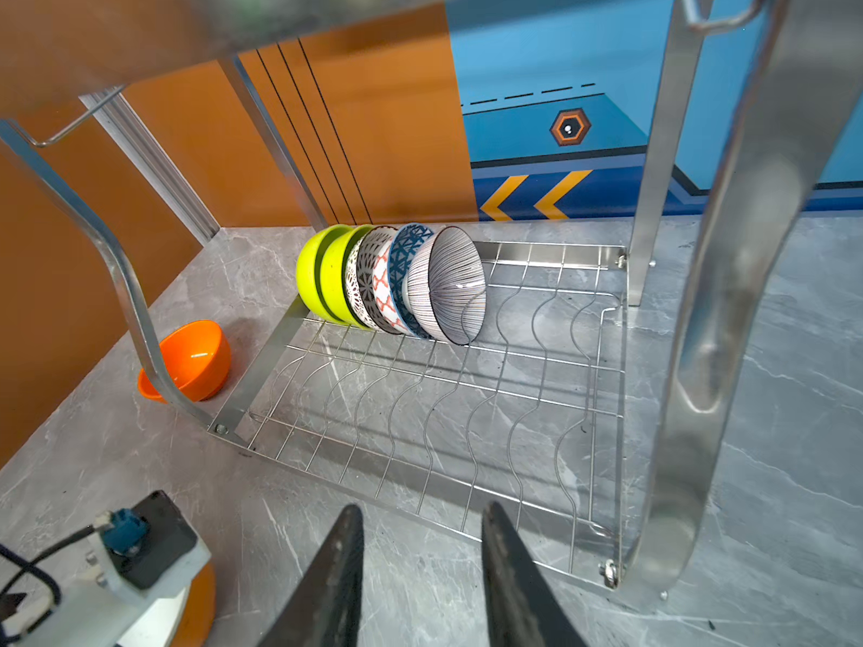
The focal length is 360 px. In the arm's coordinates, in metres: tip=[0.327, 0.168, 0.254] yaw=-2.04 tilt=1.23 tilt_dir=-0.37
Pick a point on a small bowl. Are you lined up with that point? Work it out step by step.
Small bowl: at (446, 289)
Spot straight below the gripper: (510, 627)
Error right in the picture ~ -0.025 m
Error up in the picture ~ 0.282 m
Picture right, in the arm's axes = (cos(yaw), sin(yaw)) = (cos(-2.04), sin(-2.04)) = (-0.452, -0.892)
Picture up, in the arm's axes = (-sin(yaw), cos(yaw)) = (0.892, -0.452)
Move = error right * picture right + error up * picture up = -0.025 * (-0.452, -0.892) + 0.282 * (0.892, -0.452) = (0.263, -0.105) m
Target = tip + move = (0.327, 0.168) + (0.263, -0.105) = (0.590, 0.063) m
Distance to move = sqrt(0.263**2 + (-0.105)**2) = 0.283 m
Lined up (within 0.02 m)? 0.283 >= 0.02, so no
